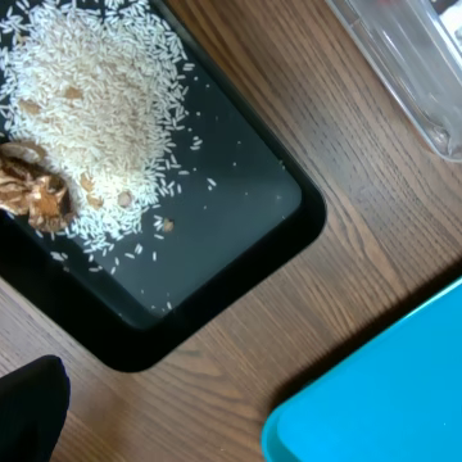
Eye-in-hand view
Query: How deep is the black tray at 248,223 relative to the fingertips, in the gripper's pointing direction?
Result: 0.197m or so.
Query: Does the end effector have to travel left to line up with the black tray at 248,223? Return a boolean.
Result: true
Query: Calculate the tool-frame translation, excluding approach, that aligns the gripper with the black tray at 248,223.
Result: It's 0.015m to the left and 0.052m down.
